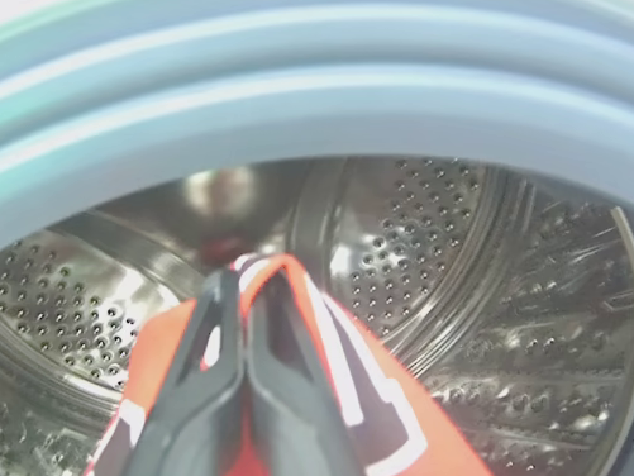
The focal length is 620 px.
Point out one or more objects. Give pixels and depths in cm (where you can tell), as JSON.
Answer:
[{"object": "grey gasket", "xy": [261, 115], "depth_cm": 10.6}, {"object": "drum", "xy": [527, 318]}]

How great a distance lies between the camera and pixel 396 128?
0.370 ft

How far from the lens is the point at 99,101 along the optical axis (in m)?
0.102

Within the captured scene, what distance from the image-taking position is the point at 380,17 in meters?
0.103

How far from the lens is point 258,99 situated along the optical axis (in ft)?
0.343

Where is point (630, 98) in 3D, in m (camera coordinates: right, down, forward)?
(0.056, -0.025, 0.117)

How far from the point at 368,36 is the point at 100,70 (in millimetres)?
44

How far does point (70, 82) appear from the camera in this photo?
99mm

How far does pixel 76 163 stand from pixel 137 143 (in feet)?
0.037

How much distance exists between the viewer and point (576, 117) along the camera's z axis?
0.379ft

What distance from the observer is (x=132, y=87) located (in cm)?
10.2

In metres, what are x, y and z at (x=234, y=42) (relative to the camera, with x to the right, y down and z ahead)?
(-0.014, -0.032, 0.101)

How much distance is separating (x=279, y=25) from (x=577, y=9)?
5.0 centimetres

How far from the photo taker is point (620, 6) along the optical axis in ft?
0.356

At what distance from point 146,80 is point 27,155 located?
0.024m
